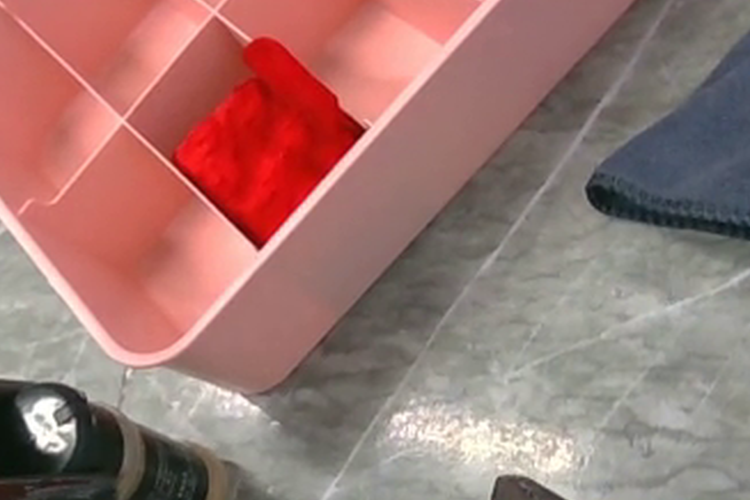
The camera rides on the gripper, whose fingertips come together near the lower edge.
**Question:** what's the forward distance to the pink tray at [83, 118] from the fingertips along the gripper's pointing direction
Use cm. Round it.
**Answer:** 34 centimeters

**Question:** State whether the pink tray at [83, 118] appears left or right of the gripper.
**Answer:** left

